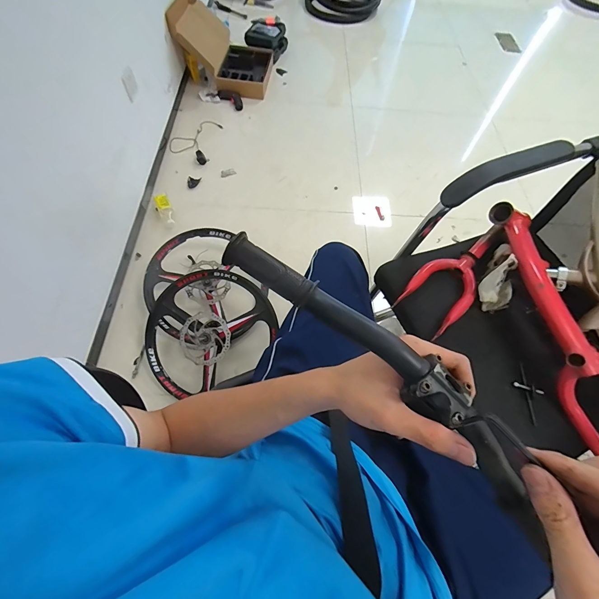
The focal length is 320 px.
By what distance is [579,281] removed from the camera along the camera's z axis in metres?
0.61

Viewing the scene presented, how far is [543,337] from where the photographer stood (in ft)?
2.14

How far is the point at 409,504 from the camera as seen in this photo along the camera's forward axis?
0.45 m

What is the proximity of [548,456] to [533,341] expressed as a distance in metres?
0.55

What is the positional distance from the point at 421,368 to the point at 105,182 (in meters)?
1.16

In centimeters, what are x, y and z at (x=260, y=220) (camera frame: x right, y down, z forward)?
(-17.2, -34.9, 139.5)

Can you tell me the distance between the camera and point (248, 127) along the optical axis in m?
1.63

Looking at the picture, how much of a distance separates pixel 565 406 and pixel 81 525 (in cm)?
69.7

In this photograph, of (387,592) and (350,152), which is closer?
(387,592)

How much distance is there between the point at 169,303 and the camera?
99.9cm

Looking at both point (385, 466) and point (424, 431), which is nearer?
point (424, 431)

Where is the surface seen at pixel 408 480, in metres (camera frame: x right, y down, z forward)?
(0.157, 0.262, 0.458)

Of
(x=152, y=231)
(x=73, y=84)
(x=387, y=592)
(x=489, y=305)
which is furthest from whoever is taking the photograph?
(x=152, y=231)

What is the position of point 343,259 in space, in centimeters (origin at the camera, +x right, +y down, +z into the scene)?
(9.1, -8.2, 65.7)

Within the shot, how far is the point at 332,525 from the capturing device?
338 millimetres

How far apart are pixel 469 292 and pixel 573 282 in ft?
0.60

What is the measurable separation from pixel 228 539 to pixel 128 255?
118.9 centimetres

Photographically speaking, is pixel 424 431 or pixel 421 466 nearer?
pixel 424 431

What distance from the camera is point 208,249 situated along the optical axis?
48.98 inches

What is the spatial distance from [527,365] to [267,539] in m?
0.60

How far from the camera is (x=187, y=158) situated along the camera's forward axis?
1.51 meters

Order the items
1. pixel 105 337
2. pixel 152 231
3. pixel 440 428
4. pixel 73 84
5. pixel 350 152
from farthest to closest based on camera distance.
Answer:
pixel 350 152, pixel 152 231, pixel 105 337, pixel 73 84, pixel 440 428

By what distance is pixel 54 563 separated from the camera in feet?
0.52
